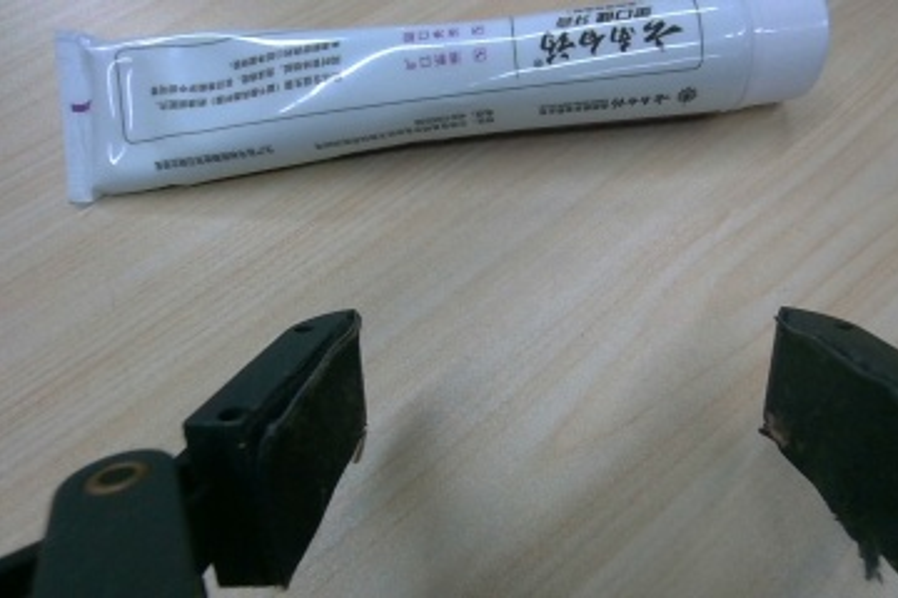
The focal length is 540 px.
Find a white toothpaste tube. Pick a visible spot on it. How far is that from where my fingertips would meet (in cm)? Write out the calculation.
Where the fingertips would meet: at (570, 335), depth ≈ 11.4 cm
White toothpaste tube: at (432, 80), depth ≈ 13.2 cm
Ahead = object depth − fingertip depth = 13.2 − 11.4 = 1.8 cm
Right of the fingertips ≈ -3.2 cm
Down from the fingertips ≈ -6.1 cm
Total distance = √(ahead² + right² + down²) = √(1.8² + (-3.2)² + (-6.1)²) = 7.1 cm
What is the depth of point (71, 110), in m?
0.15
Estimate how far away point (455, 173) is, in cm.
14.6
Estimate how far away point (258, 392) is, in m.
0.07
